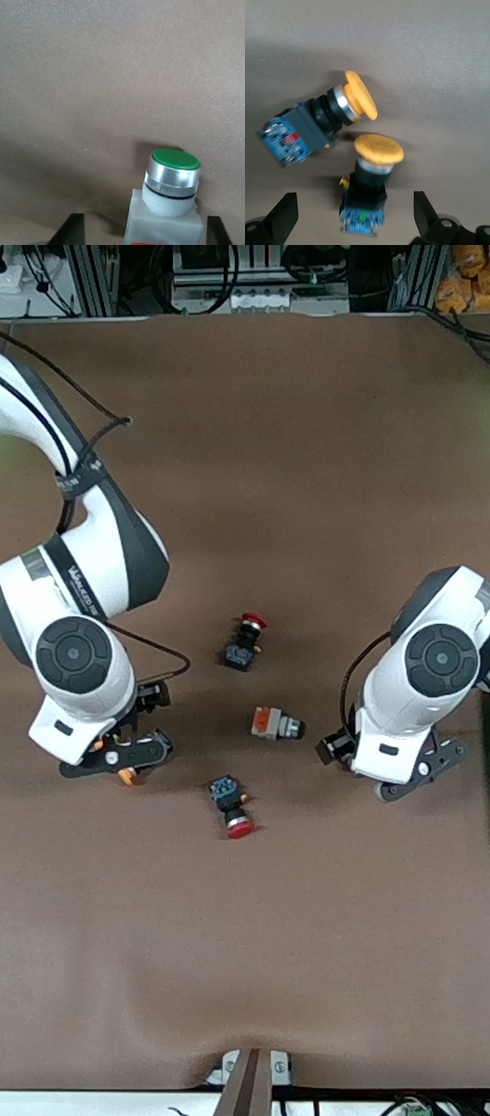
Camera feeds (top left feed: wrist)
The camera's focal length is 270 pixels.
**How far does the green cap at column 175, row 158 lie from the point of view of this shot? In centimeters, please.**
13.3

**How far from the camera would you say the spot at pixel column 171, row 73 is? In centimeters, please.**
13.7

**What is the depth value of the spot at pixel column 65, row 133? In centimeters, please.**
14.9

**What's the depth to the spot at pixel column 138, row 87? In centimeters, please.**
14.0

